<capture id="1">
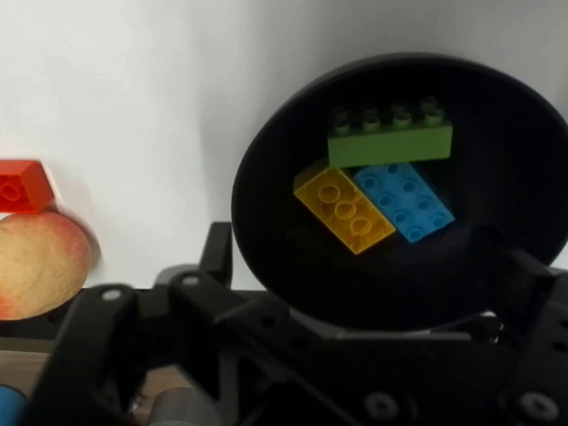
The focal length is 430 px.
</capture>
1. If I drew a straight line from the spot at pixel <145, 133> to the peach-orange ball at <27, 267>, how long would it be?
115 millimetres
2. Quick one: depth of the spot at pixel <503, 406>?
73 millimetres
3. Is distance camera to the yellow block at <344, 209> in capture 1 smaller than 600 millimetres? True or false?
True
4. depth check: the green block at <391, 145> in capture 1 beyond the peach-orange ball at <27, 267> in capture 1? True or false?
False
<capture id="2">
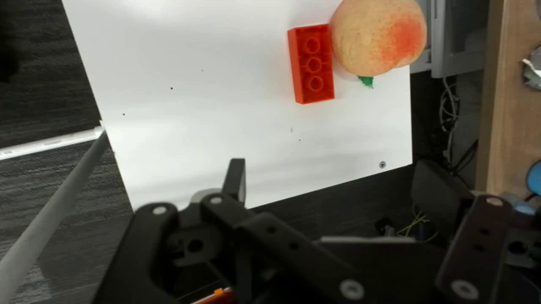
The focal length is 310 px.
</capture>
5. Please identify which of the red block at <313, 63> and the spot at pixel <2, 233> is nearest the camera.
The red block at <313, 63>
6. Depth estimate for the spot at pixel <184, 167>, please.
285 millimetres
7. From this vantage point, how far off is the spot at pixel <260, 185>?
311 millimetres
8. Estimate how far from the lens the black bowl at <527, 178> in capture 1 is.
226 millimetres
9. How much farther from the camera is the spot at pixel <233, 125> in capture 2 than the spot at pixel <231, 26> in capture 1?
52 millimetres
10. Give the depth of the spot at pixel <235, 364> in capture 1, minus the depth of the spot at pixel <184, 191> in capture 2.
-195 millimetres
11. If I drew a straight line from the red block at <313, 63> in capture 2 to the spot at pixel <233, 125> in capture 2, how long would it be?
91 millimetres
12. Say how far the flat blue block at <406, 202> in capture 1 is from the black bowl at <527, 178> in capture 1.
61 millimetres
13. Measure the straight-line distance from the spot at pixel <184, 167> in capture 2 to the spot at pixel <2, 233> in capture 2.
1090 millimetres
